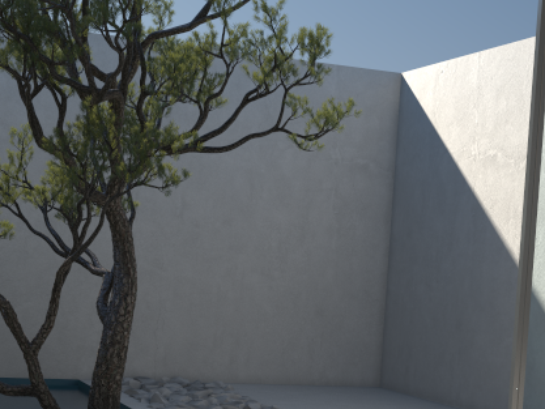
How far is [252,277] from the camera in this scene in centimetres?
971

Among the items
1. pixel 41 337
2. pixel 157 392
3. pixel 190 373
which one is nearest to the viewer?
pixel 41 337

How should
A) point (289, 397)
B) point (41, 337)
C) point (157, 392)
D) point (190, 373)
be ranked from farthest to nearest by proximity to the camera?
point (190, 373)
point (289, 397)
point (157, 392)
point (41, 337)

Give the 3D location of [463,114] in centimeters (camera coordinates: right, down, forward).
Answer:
(150, -70, 924)

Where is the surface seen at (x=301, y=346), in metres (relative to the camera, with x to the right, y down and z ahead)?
(0.25, 1.22, 9.87)

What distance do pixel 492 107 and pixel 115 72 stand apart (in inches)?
167

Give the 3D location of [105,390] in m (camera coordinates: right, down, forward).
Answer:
(-0.91, 1.00, 6.17)

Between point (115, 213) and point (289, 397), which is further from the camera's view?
point (289, 397)

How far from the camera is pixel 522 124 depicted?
334 inches

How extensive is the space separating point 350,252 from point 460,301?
1.34m

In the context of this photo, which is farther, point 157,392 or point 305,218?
point 305,218

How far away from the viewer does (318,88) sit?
9.98m

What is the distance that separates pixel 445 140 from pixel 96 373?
168 inches

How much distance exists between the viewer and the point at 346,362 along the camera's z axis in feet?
32.9

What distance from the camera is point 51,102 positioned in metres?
9.12

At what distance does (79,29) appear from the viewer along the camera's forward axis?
18.0 ft

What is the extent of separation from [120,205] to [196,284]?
10.6ft

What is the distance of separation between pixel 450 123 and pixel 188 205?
7.25ft

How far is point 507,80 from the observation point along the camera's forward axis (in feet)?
28.6

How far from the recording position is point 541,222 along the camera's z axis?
383 centimetres

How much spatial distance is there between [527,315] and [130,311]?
2948 mm

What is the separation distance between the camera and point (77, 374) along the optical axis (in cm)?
914

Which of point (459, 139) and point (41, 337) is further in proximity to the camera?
point (459, 139)
